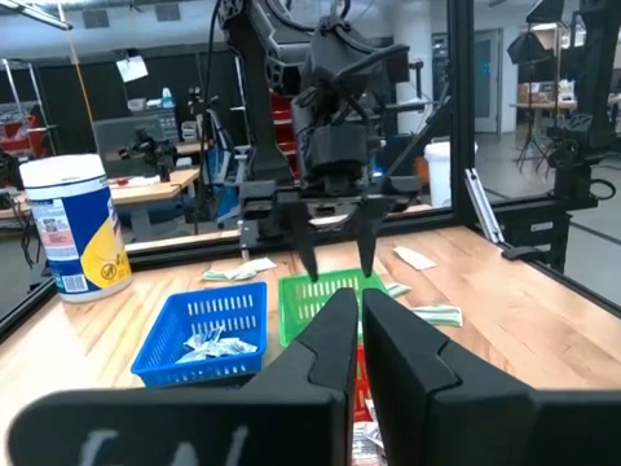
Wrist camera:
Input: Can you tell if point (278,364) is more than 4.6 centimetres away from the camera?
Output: yes
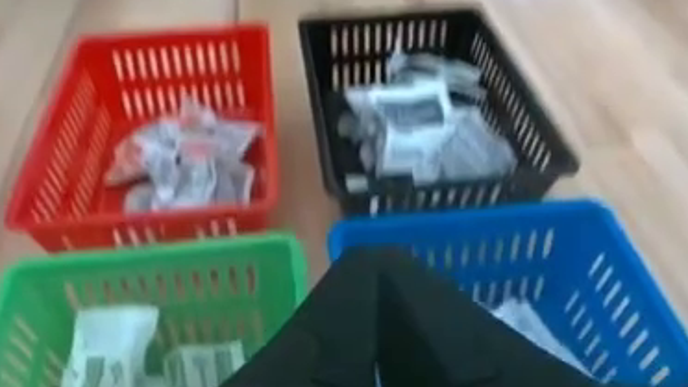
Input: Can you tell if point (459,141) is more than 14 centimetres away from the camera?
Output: yes
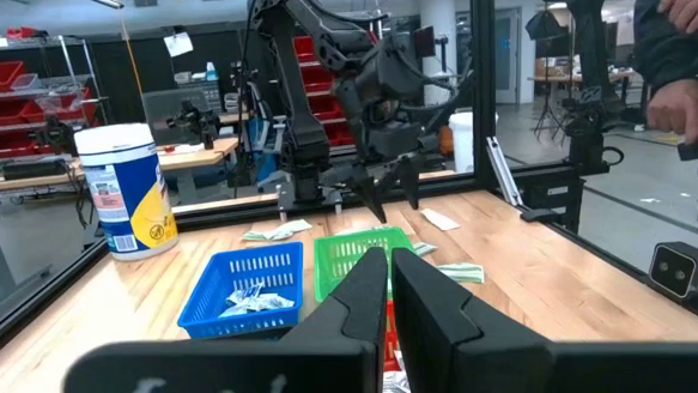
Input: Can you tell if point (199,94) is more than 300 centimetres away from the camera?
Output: no
